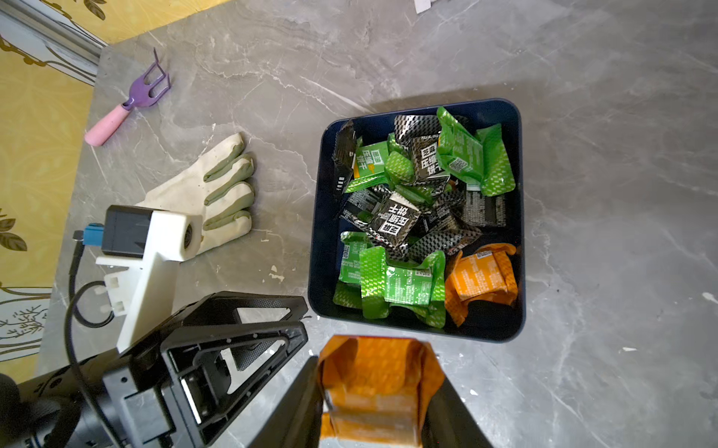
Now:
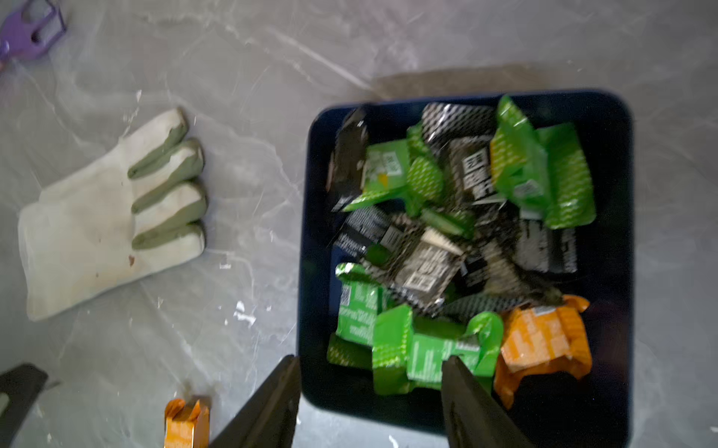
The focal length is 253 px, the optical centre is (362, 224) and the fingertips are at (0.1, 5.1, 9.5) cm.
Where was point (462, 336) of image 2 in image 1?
[420, 267]
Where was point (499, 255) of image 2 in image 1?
[447, 214]
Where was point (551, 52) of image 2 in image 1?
[492, 78]
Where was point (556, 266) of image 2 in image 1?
[491, 222]
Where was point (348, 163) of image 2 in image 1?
[343, 154]
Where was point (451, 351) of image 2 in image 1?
[412, 277]
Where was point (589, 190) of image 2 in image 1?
[508, 167]
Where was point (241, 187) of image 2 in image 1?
[278, 184]
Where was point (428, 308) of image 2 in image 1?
[397, 248]
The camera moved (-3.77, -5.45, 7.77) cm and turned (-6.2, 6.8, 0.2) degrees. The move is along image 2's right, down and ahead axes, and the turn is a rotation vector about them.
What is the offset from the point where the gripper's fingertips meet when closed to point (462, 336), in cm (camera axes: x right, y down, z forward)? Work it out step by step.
Match in image 1: (420, 267)
Lens distortion: small
With the camera's turn undone = (420, 267) rotated by (6.2, -6.8, -0.2) degrees = (389, 238)
Parallax in y = 238 − 336 = -98 px
Pixels from centre = 238 − 224 = 14 px
Depth = (focal length × move down − pixels from centre × move ahead) / parallax = (253 × (-5.45) − 14 × 7.77) / (-98) = (-1378.85 − 108.78) / (-98) = -1487.63 / (-98) = 15.2 cm
Right of the camera ≈ 6.0 cm
Down from the camera ≈ 6.3 cm
Offset = (right, down, depth) − fingertips = (6.0, 6.3, 15.2) − (0.1, 5.1, 9.5) = (5.9, 1.2, 5.7) cm
Would the fingertips close on that exact spot? no
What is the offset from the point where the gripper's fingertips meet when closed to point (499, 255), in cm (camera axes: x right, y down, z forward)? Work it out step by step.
Match in image 1: (447, 214)
Lens distortion: small
With the camera's turn undone = (447, 214) rotated by (6.2, -6.8, -0.2) degrees = (415, 187)
Parallax in x = 415 − 499 = -84 px
Pixels from centre = 415 − 362 = 53 px
Depth = (focal length × move right − pixels from centre × move ahead) / parallax = (253 × (-3.77) − 53 × 7.77) / (-84) = (-953.81 − 411.81) / (-84) = -1365.62 / (-84) = 16.3 cm
Right of the camera = (x − centre x) × depth / focal length = (499 − 362) × 16.3 / 253 = 8.8 cm
Down from the camera = (y − centre y) × depth / focal length = (255 − 224) × 16.3 / 253 = 2.0 cm
Offset = (right, down, depth) − fingertips = (8.8, 2.0, 16.3) − (0.1, 5.1, 9.5) = (8.7, -3.1, 6.8) cm
Would the fingertips close on that exact spot? no
